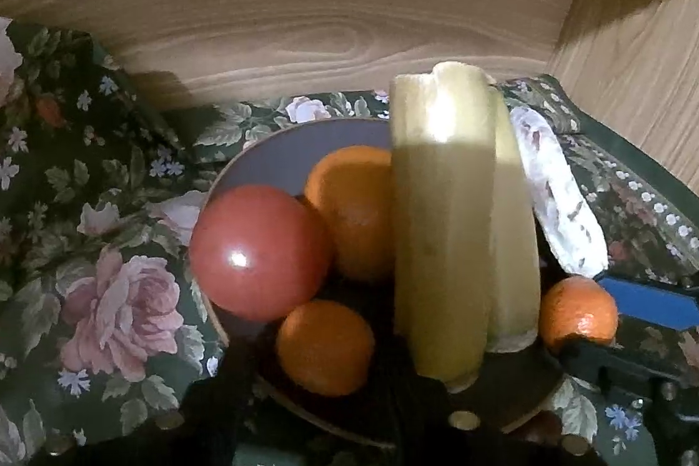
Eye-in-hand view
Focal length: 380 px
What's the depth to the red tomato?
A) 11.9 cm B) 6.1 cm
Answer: A
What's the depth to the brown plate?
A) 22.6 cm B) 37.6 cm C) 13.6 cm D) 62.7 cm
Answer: C
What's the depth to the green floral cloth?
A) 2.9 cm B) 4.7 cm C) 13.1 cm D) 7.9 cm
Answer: C
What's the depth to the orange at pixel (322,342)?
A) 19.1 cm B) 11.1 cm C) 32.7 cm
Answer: B
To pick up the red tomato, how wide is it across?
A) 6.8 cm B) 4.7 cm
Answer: B
